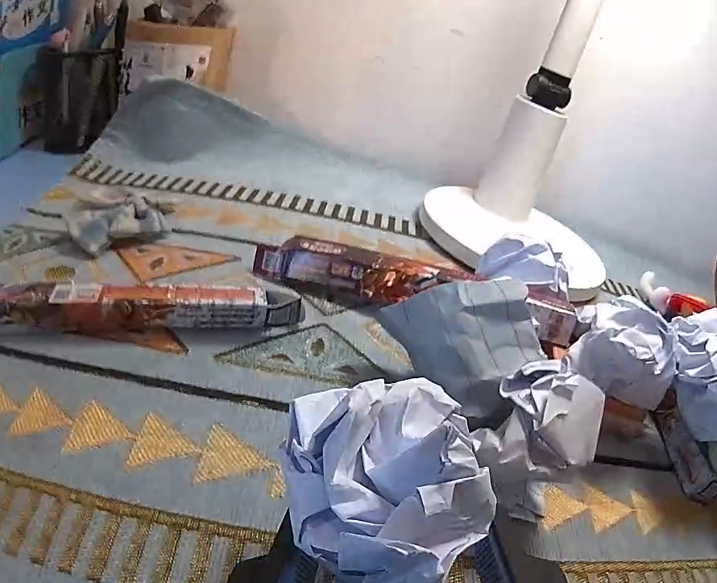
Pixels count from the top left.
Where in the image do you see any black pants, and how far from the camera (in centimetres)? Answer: I'd need a view that shows the black pants, and this one doesn't.
Estimate the distance between the camera and the surface at (193, 253). Answer: Roughly 28.0 centimetres.
Locate the lamp with one point. Answer: (520, 191)
Point to a paper ball, then give the depth in centimetres. Answer: (387, 489), 9.3 centimetres
what depth is the surface at (370, 27) at Answer: Approximately 40.6 centimetres.
